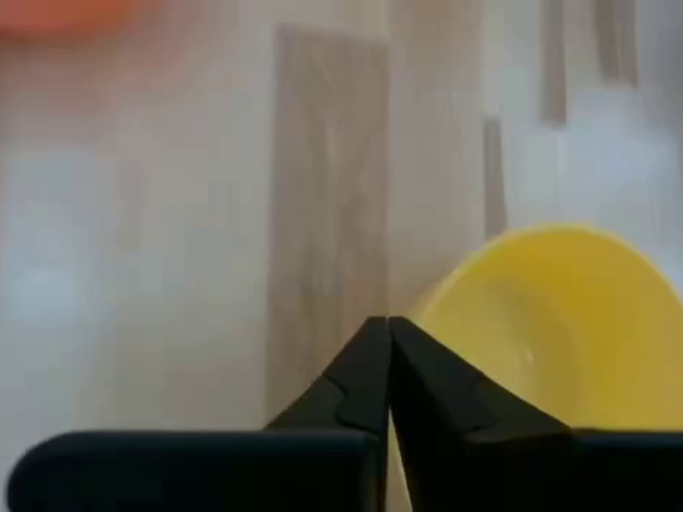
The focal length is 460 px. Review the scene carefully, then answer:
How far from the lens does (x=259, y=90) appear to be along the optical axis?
0.592ft

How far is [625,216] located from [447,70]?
11.3 cm

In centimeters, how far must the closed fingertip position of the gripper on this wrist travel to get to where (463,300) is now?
9.1

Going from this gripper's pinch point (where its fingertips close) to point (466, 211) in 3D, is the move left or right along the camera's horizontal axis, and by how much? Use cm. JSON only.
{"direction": "right", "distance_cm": 4.2}

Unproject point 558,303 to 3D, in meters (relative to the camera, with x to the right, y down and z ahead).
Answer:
(0.094, 0.021, 0.197)

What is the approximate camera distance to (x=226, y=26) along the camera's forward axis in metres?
0.18

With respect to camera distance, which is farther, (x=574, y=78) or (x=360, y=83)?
(x=574, y=78)

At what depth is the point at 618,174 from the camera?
223mm

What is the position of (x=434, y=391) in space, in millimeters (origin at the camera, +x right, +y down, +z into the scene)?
(14, 21, 69)

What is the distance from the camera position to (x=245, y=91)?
0.587 feet

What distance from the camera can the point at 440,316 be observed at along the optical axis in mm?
188

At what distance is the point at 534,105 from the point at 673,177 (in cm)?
8.8

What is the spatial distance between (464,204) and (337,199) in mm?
57

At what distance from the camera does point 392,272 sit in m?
0.19

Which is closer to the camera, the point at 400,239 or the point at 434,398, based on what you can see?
the point at 434,398

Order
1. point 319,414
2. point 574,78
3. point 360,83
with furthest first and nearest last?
point 574,78, point 360,83, point 319,414

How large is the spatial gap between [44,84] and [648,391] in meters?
0.26

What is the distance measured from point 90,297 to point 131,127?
6.2 centimetres

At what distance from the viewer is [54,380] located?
15.4 centimetres

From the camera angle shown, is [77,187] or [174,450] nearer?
[174,450]

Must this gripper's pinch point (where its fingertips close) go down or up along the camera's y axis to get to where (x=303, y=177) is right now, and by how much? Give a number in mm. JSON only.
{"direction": "up", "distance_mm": 51}

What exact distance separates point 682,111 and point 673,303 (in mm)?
122

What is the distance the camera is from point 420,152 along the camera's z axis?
196mm

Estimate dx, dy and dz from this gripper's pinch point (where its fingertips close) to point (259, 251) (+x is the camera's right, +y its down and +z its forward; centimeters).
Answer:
(-4.3, -2.2, 6.6)

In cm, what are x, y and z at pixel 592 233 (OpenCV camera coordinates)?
(9.4, -0.8, 17.0)

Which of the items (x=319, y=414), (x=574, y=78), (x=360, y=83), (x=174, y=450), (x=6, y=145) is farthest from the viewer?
(x=574, y=78)

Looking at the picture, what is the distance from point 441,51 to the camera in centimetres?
20.3
